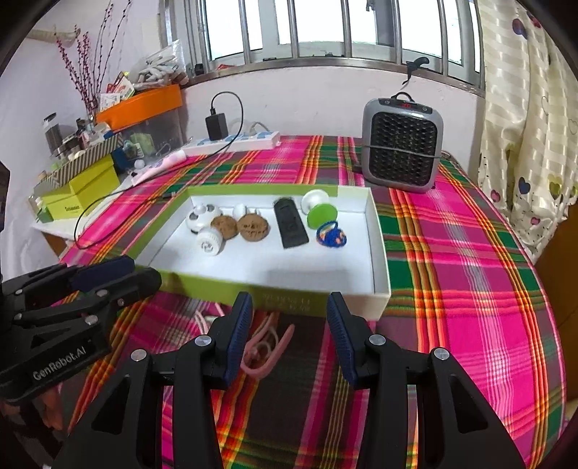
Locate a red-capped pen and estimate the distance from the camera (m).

I can't spot any red-capped pen.

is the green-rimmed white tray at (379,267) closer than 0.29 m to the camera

Yes

